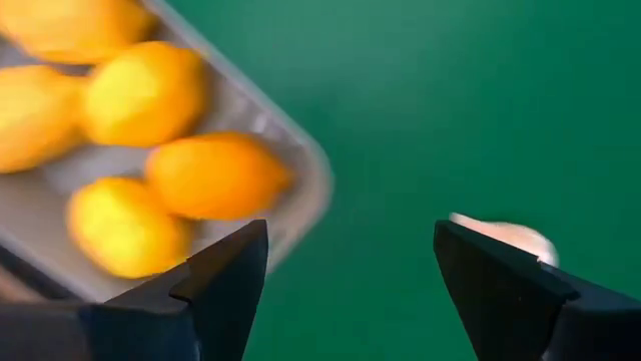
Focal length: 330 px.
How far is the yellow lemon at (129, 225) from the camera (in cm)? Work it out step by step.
Actual size: about 4.6 cm
Edge pixels: (95, 262), (155, 199)
Apparent size = sqrt((155 - 95)^2 + (262 - 199)^2) = 87 px
Depth = focal length * actual size / apparent size = 330 * 4.6 / 87 = 17.4 cm
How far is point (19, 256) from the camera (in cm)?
19.9
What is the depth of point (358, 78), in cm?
20.8
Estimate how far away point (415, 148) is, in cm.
21.9
